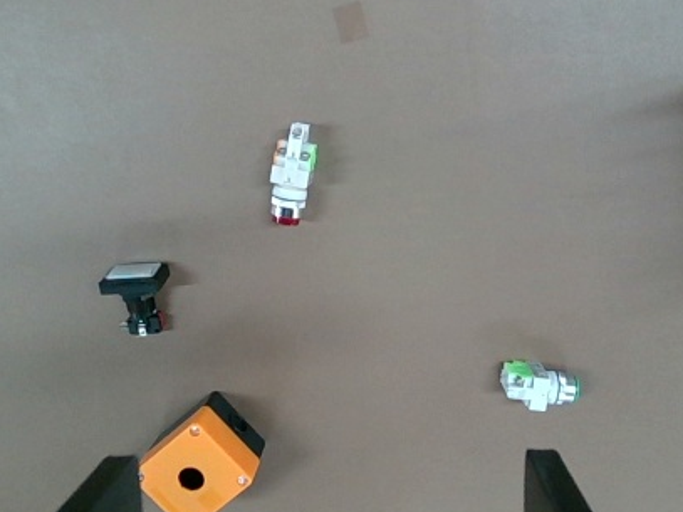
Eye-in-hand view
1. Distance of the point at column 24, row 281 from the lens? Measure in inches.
23.1 in
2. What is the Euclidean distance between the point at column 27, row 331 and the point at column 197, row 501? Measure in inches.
8.5 in
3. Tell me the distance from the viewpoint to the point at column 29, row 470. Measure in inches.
24.9 in
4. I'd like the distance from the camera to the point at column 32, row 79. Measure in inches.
21.4 in
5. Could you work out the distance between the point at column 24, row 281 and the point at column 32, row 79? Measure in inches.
6.9 in
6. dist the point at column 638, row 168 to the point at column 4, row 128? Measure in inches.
21.0 in
